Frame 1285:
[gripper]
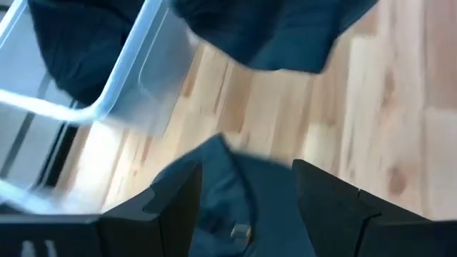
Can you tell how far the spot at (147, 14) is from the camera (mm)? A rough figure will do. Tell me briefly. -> Around 239 mm.
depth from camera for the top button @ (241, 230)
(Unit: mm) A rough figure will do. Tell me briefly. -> About 270 mm from the camera.
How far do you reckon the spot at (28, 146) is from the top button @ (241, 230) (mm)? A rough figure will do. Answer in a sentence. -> It comes to 362 mm.
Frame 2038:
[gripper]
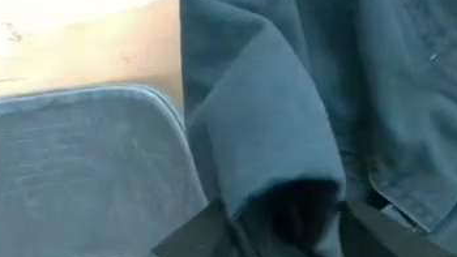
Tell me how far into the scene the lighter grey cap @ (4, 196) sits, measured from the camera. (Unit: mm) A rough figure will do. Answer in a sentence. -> Its depth is about 176 mm.
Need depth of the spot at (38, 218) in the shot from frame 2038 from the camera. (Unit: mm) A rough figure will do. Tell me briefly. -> 179 mm, roughly.
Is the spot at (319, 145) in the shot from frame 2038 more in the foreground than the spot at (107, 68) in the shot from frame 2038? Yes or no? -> Yes
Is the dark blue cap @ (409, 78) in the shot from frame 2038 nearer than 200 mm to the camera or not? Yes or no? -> Yes
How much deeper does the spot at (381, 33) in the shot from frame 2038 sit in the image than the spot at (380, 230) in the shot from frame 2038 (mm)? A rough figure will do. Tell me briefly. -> Just about 83 mm.
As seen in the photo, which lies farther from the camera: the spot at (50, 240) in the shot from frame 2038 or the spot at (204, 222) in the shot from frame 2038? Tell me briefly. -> the spot at (50, 240) in the shot from frame 2038
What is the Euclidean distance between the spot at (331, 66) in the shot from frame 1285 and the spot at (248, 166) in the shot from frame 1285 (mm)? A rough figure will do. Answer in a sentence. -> I'd say 189 mm.
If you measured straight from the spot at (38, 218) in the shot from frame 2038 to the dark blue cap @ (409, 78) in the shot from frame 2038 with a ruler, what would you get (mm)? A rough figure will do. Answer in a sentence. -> I'd say 164 mm.
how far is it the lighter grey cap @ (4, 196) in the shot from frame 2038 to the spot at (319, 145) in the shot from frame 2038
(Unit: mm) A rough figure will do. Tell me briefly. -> Roughly 138 mm.
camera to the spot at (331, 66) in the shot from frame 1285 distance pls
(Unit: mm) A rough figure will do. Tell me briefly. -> About 335 mm from the camera.
